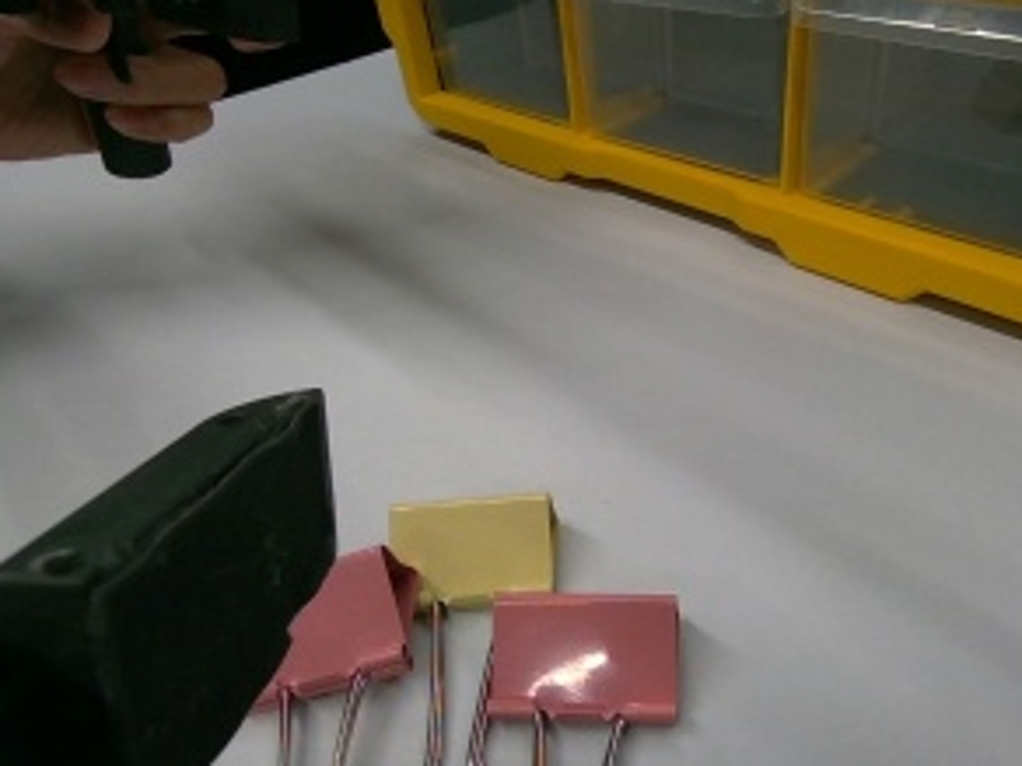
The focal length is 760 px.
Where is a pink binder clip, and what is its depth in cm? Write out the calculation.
Position in the image: (582, 666)
Opposite edges: (491, 685), (677, 685)
Size in pixels = 677 − 491 = 186 px
Physical size ≈ 4.1 cm
Depth = focal length × physical size ÷ size in pixels = 760 × 4.1 ÷ 186 = 16.8 cm
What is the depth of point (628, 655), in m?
0.167
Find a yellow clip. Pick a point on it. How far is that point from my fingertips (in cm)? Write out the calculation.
Where the fingertips would meet: pixel (686, 401), depth ≈ 11.2 cm
Yellow clip: pixel (474, 543), depth ≈ 19.2 cm
Forward = object depth − fingertip depth = 19.2 − 11.2 = 8.0 cm
Right of the fingertips ≈ -4.7 cm
Down from the fingertips ≈ 4.1 cm
Total distance = √(forward² + right² + down²) = √(8.0² + (-4.7)² + 4.1²) = 10.1 cm
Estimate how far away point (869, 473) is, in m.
0.216
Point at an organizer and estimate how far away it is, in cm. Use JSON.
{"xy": [922, 103], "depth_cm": 25.5}
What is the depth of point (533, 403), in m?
0.253
